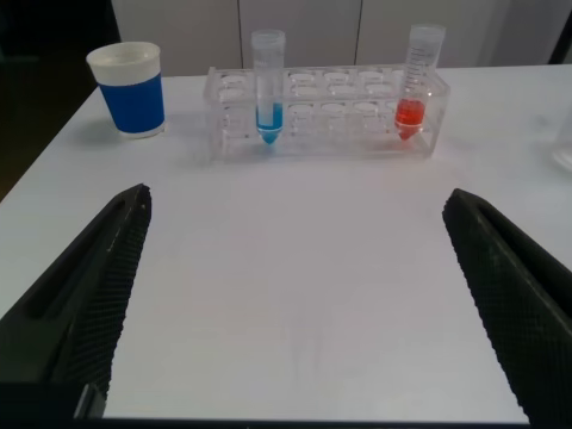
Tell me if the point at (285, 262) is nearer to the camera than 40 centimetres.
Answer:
yes
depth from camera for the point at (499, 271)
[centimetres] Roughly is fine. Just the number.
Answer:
9
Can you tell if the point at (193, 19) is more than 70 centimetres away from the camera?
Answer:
yes
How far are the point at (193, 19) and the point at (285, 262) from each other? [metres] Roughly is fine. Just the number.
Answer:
1.13
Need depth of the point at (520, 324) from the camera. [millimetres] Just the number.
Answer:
86
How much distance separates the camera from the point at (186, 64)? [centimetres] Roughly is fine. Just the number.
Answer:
125
